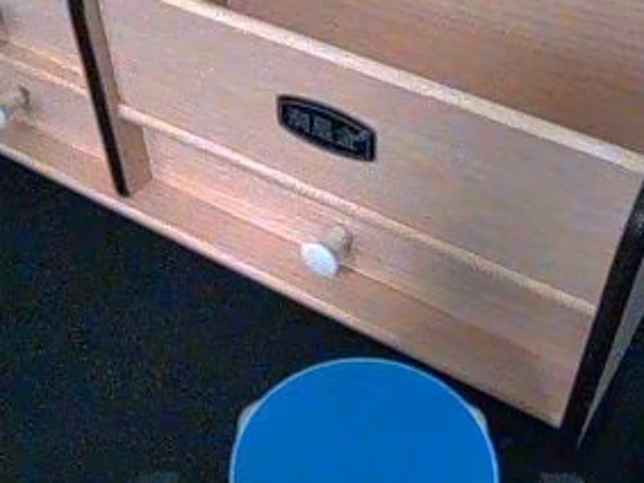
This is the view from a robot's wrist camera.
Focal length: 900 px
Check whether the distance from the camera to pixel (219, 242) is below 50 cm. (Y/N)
Y

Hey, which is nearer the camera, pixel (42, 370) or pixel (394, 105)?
pixel (394, 105)

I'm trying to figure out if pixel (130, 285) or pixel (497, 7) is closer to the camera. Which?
pixel (497, 7)

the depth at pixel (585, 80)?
25.0 cm

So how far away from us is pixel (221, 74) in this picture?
24.7 cm

